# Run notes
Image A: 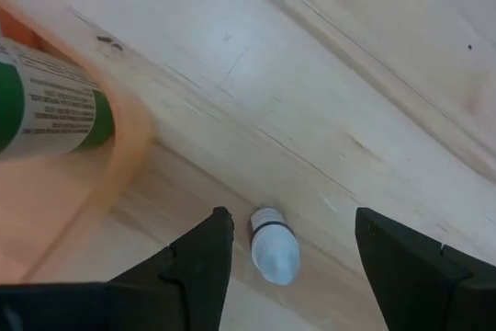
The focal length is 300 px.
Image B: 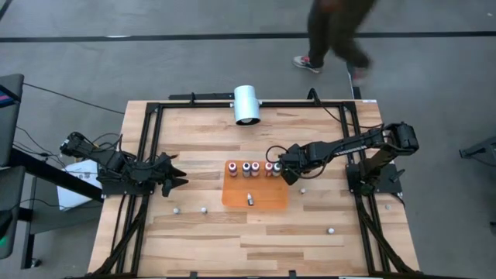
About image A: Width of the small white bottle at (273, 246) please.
18mm.
